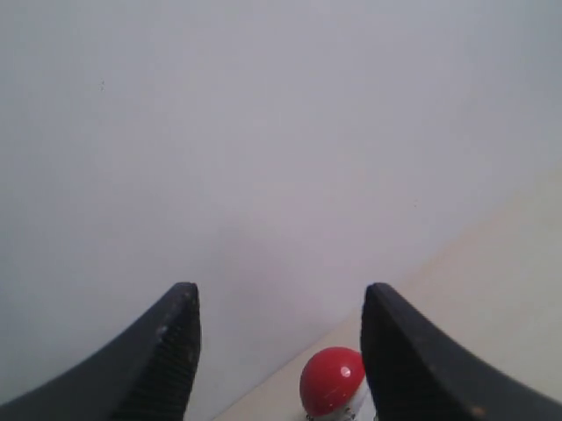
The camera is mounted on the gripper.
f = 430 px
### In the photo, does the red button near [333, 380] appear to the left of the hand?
no

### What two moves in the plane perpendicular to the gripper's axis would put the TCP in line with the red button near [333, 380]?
Shift 6.0 cm to the right and 27.3 cm down.

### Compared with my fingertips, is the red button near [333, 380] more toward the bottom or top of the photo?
The red button near [333, 380] is nearer the bottom of the photo than the fingertips.

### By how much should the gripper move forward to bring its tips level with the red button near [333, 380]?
26.1 cm from the fingertips.

